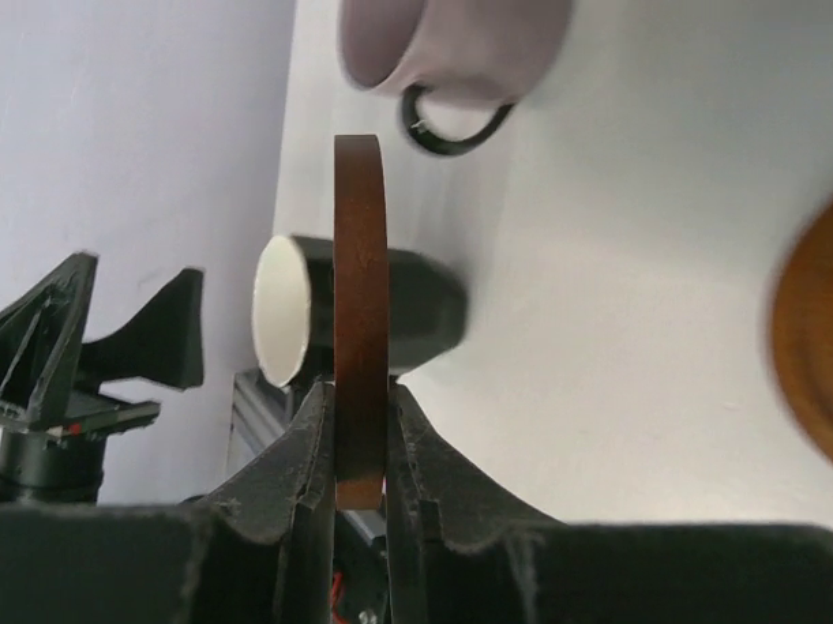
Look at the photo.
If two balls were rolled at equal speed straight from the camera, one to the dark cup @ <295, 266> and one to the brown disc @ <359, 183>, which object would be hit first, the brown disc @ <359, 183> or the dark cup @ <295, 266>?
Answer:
the brown disc
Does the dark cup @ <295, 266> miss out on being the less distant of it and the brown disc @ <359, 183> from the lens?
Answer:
yes
